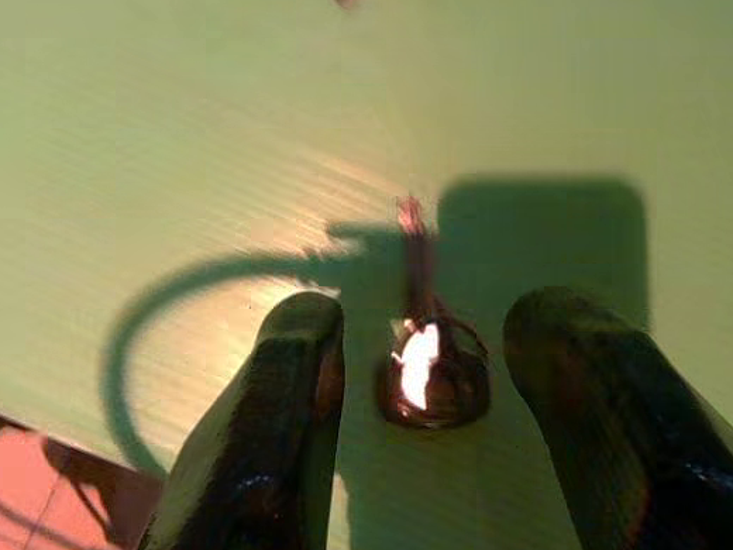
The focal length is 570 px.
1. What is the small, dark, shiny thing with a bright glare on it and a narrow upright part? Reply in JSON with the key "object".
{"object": "small dark shiny rounded item with a narrow upright part"}
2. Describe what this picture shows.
Two dark gripper fingers reach toward a small shiny object on a pale green surface, with shadows cast across it and a bit of reddish floor visible at one corner.
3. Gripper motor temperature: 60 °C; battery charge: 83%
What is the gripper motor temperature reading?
The gripper motor temperature is 60 °C.
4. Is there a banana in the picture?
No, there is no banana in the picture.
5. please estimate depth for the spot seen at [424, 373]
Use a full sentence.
The spot seen at [424, 373] has a depth from the camera of 12.0 centimetres.
